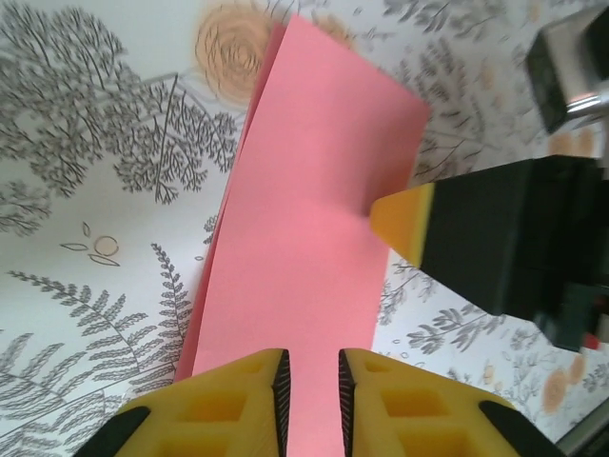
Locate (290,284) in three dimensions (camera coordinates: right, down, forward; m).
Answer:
(-0.008, 0.025, 0.172)

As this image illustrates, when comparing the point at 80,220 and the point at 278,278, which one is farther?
the point at 278,278

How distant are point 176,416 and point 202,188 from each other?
0.100 meters

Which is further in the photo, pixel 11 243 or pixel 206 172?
pixel 206 172

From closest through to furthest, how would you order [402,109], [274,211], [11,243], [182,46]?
[11,243] < [182,46] < [274,211] < [402,109]

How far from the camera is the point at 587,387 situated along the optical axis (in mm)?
352

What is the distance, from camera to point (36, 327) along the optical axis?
0.403 feet

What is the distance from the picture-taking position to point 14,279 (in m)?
0.118

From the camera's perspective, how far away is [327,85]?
0.564ft

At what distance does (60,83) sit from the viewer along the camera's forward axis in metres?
0.120

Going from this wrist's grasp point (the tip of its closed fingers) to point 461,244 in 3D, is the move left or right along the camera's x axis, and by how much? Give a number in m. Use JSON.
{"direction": "right", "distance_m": 0.057}

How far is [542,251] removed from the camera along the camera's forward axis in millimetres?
136

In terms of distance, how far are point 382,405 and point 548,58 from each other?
169 millimetres

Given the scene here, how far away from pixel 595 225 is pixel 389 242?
7.3 centimetres

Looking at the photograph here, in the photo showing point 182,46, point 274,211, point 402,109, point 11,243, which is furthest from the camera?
point 402,109

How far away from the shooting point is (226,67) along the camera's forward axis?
0.482 feet

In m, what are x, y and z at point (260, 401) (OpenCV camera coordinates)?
(-0.008, 0.030, 0.065)

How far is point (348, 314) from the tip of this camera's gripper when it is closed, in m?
0.100

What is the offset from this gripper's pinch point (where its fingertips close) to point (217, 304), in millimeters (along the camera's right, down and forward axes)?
(-40, -3, 61)

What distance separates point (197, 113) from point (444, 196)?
0.332ft

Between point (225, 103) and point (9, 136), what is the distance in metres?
0.072

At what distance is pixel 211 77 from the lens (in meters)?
0.144

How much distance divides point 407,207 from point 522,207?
4.2cm

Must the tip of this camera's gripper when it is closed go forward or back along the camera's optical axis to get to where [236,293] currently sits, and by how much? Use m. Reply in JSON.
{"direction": "forward", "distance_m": 0.065}

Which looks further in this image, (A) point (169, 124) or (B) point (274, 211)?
(B) point (274, 211)

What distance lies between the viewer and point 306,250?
0.175 meters

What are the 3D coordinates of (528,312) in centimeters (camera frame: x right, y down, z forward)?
(8.3, 3.1, 13.8)
